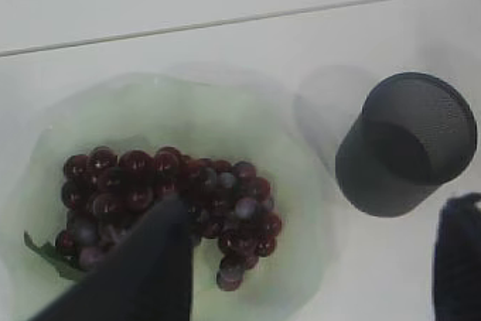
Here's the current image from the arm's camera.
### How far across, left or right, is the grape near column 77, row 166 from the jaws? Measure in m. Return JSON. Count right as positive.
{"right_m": -0.157}

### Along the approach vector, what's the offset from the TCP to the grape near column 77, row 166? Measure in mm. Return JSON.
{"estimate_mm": 316}

